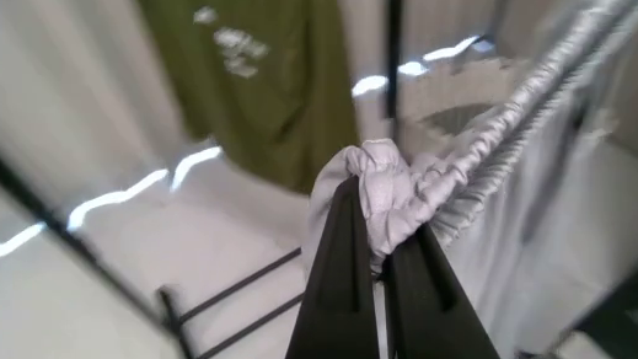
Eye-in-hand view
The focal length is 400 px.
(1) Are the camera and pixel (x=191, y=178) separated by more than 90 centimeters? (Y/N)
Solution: Y
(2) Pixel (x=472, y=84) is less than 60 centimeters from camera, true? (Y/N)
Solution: N
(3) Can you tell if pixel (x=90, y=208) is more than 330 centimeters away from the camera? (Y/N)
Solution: N
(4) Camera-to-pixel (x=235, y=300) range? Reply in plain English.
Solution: From the viewpoint of this photo, pixel (x=235, y=300) is 118.0 centimeters away.
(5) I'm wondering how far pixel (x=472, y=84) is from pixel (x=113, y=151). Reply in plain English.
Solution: Pixel (x=113, y=151) and pixel (x=472, y=84) sit about 118.3 centimeters from each other.
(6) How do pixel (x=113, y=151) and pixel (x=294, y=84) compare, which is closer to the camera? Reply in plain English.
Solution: From the camera's viewpoint, the closer of pixel (x=113, y=151) and pixel (x=294, y=84) is pixel (x=294, y=84).
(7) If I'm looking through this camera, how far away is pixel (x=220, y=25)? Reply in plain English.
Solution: The distance from the camera to pixel (x=220, y=25) is 61.2 centimeters.
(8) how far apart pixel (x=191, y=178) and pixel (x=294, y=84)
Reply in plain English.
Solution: Between pixel (x=191, y=178) and pixel (x=294, y=84), the distance is 102.3 centimeters.
